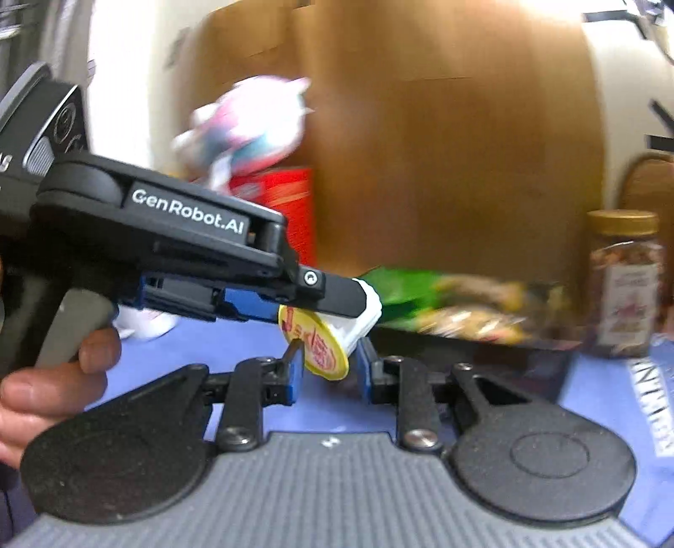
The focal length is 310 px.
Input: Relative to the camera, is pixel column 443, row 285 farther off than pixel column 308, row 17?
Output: nope
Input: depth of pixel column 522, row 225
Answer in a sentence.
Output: The estimated depth of pixel column 522, row 225 from the camera is 33.5 centimeters.
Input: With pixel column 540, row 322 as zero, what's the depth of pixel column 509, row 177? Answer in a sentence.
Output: The camera's distance to pixel column 509, row 177 is greater than its distance to pixel column 540, row 322 by 8.7 centimeters.
